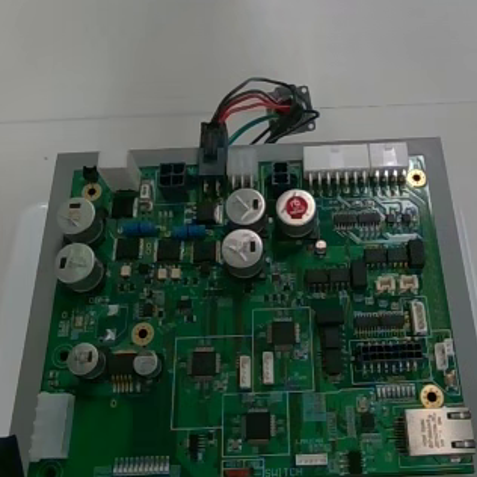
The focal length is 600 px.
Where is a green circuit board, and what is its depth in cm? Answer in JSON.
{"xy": [350, 352], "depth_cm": 24.7}
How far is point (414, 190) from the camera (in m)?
0.282
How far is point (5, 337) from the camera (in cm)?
39.1
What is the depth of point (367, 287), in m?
0.260
